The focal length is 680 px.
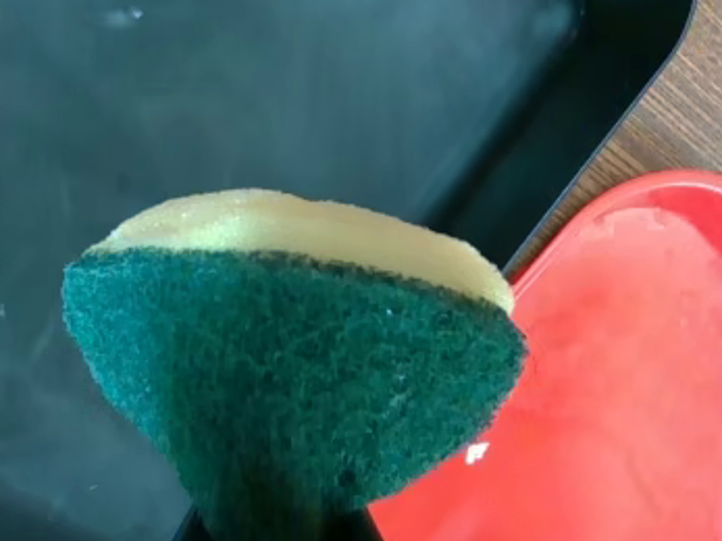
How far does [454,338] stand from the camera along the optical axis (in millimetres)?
72

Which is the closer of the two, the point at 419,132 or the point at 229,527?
the point at 229,527

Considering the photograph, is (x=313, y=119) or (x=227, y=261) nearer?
(x=227, y=261)

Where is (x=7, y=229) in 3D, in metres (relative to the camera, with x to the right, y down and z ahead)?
(-0.099, -0.011, 0.179)

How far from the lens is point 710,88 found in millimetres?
232

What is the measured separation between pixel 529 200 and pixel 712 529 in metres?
0.191

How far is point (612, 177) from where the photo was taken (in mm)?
230

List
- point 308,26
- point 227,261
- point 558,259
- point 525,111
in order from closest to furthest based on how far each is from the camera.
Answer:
point 227,261 → point 308,26 → point 525,111 → point 558,259

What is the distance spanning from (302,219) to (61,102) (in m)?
0.132

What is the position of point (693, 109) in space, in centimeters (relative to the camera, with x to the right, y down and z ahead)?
(10.7, -5.3, 23.2)

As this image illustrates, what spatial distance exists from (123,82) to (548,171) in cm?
11.7

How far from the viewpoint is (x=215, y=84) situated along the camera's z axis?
18.4 centimetres

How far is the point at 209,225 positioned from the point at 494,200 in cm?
14.0

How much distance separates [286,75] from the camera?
189 mm

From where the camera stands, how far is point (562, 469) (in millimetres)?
262

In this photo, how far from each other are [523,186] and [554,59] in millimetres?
44

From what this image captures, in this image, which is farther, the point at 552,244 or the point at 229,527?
the point at 552,244

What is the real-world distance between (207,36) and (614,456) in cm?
21.0

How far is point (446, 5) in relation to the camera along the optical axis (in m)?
0.195

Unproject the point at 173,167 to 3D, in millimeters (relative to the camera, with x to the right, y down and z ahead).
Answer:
(-53, -29, 187)

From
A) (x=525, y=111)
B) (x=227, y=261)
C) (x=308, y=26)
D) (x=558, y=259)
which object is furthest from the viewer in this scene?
(x=558, y=259)

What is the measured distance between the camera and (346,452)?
7.4 cm

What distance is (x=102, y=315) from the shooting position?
7.3 centimetres
